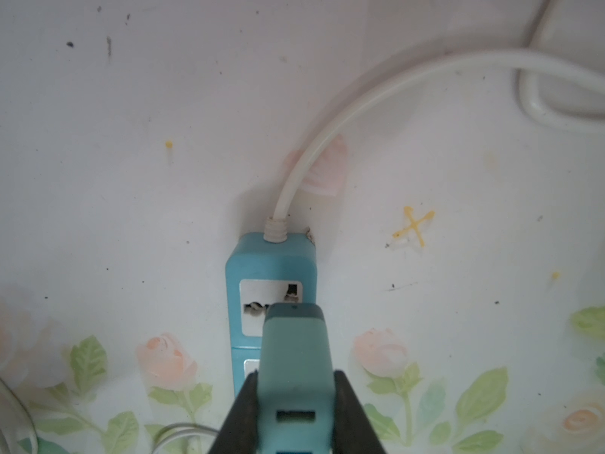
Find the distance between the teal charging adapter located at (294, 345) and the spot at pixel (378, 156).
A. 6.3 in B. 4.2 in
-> B. 4.2 in
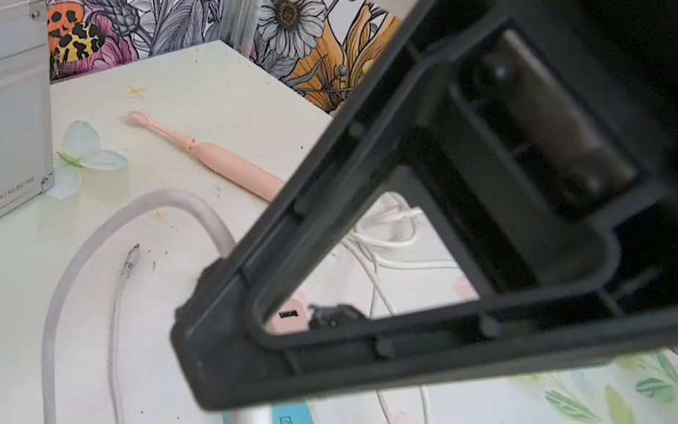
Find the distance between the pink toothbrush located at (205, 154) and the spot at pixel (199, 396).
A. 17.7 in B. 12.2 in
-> A. 17.7 in
